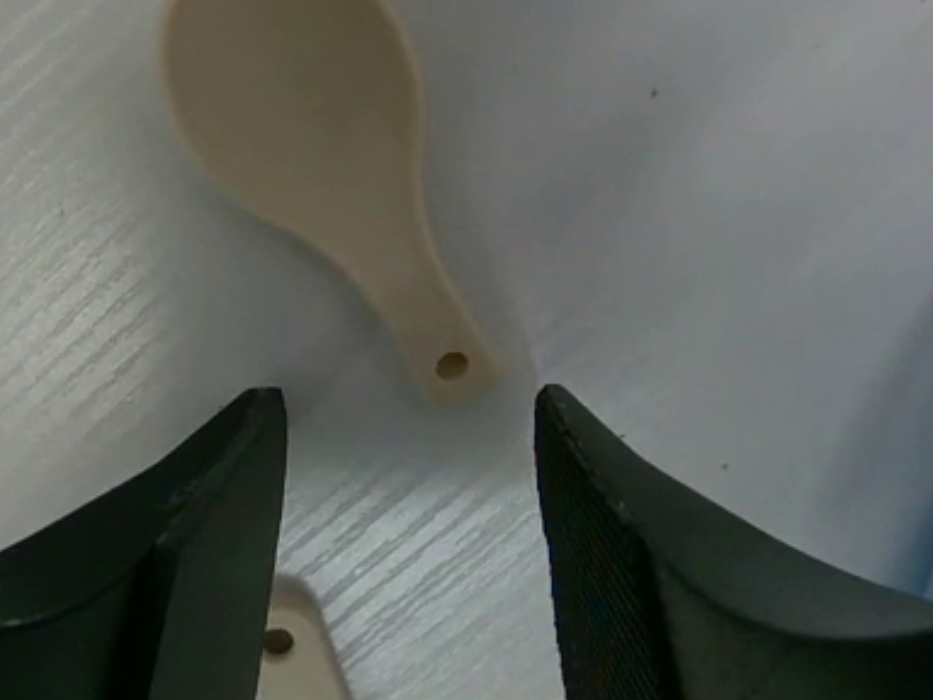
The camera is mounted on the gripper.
| claw tip to the beige spoon at pixel (312, 142) distance | 0.045 m |
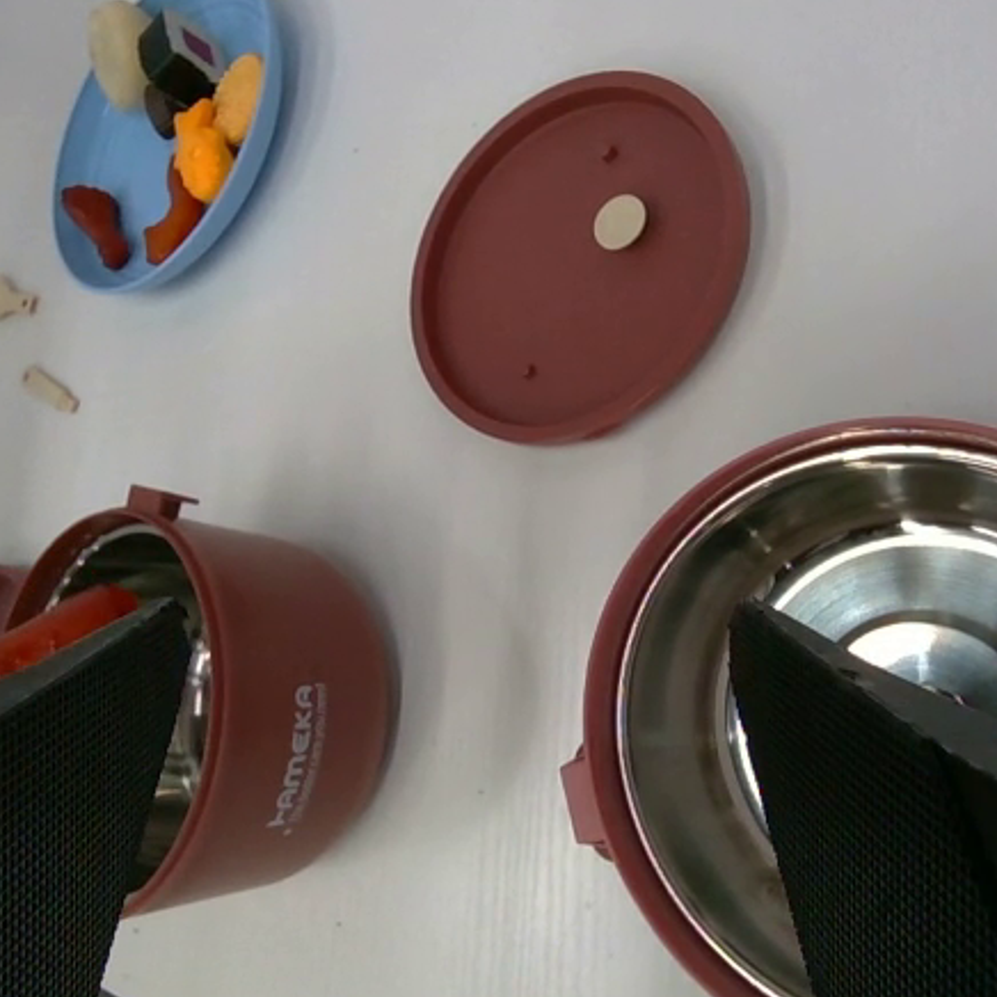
| claw tip to the blue plate at pixel (259, 14) distance | 0.447 m |
